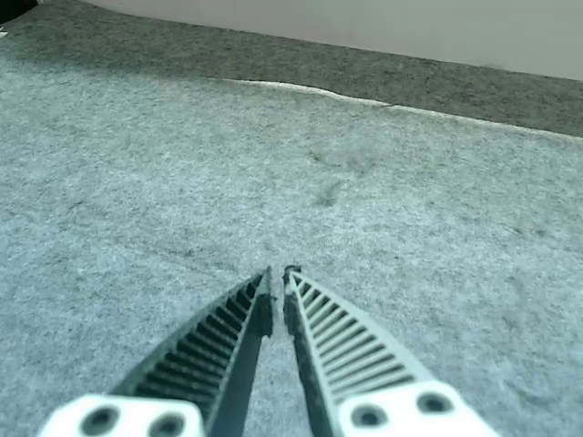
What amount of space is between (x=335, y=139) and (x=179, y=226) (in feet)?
0.449

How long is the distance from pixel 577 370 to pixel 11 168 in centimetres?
36.3

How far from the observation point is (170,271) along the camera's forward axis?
0.231m

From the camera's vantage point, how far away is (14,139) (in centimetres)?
31.4

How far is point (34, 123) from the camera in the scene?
32.9 cm

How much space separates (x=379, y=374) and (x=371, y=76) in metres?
0.344

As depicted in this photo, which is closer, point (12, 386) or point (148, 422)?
point (148, 422)

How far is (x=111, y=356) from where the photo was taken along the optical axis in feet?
0.650

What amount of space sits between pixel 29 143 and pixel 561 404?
14.60 inches

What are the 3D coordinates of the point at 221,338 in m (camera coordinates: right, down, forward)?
(-0.017, 0.030, 0.102)

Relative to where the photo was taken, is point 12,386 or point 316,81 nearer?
point 12,386

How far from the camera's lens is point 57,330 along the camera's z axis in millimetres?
207

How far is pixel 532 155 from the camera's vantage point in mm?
304

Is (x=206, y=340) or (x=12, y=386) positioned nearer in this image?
(x=206, y=340)

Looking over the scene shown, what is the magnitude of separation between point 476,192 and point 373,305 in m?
0.119

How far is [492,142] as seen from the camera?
0.315 m

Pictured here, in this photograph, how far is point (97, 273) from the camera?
9.09 inches

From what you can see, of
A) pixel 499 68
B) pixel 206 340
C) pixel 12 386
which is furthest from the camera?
pixel 499 68

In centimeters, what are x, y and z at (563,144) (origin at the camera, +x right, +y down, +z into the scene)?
(20.7, -5.6, 31.4)

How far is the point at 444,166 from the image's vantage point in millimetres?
295

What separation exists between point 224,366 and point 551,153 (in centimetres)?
30.9

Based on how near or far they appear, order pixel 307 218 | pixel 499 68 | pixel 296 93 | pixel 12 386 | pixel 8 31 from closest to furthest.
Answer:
pixel 12 386
pixel 307 218
pixel 296 93
pixel 499 68
pixel 8 31

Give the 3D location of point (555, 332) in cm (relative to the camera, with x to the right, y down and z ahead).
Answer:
(13.2, 5.8, 20.6)
